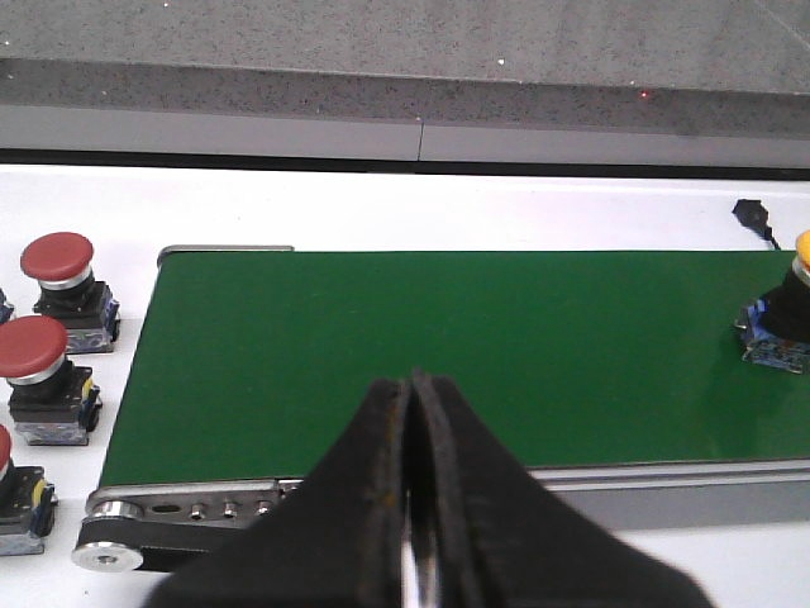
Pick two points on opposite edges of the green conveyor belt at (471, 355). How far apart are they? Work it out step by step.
Physical size: about 32.6 cm
Edge pixels: (132, 369), (737, 345)
Size in the image = sqrt((737 - 132)^2 + (369 - 345)^2) = 605 px
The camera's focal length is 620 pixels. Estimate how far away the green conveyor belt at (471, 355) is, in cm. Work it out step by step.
Depth = focal length * physical size / size in the image = 620 * 32.6 / 605 = 33.4 cm
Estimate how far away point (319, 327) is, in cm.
34.1
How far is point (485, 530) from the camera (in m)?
0.064
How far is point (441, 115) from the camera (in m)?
0.527
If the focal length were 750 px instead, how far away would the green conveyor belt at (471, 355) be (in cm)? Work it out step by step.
Depth = focal length * physical size / size in the image = 750 * 32.6 / 605 = 40.4 cm
